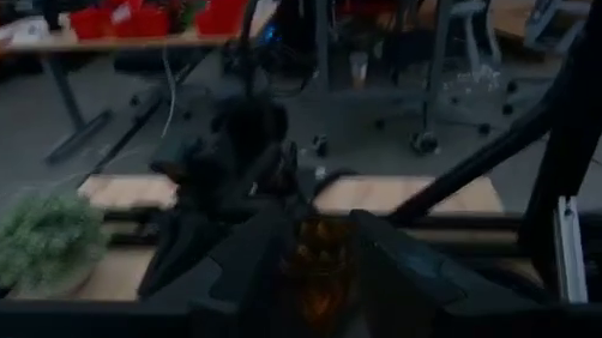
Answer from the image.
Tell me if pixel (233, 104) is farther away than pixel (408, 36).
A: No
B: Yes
A

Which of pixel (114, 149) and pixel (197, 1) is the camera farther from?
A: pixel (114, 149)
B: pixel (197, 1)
A

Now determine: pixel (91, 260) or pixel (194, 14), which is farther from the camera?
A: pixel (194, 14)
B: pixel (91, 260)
A

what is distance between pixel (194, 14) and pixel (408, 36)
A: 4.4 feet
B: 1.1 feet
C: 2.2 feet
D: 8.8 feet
A

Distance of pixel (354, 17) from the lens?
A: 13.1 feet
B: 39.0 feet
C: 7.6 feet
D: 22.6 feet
C

